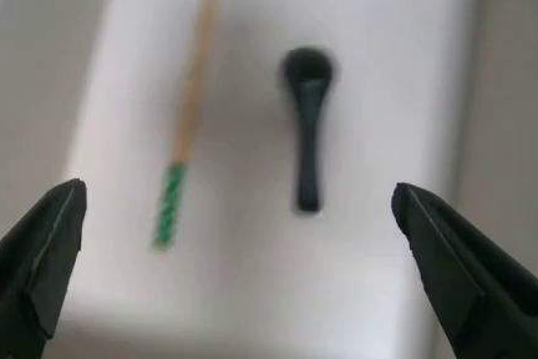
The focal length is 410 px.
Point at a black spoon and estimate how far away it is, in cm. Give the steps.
Pixel: (306, 61)
Edge pixels: (308, 47), (308, 212)
Span in the image = 212 - 47 = 165 px
Physical span ~ 14.3 cm
Distance from the camera = focal length * physical span / span in the image = 410 * 14.3 / 165 = 35.5 cm
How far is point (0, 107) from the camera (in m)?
0.26
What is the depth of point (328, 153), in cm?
36.3
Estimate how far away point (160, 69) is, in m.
0.37
